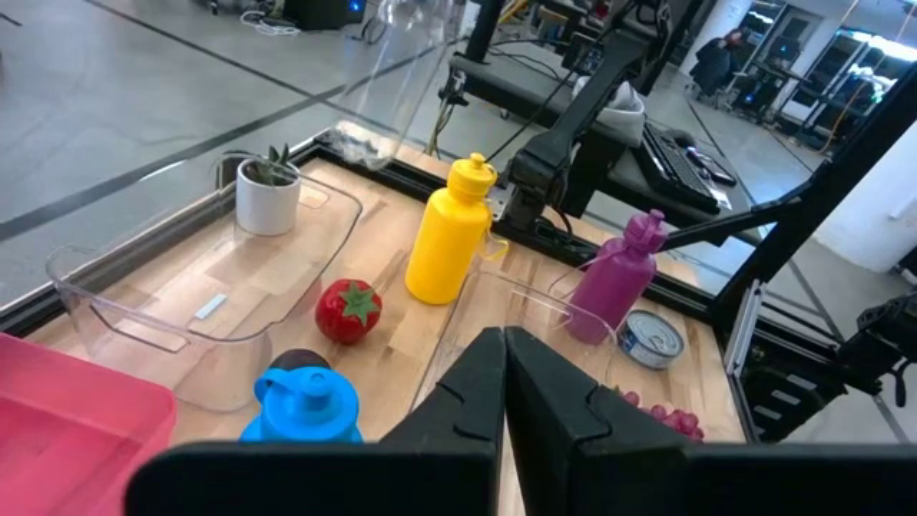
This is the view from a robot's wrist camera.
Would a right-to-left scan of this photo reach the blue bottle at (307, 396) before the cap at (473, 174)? No.
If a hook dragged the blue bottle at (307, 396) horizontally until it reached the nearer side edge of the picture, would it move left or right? Left.
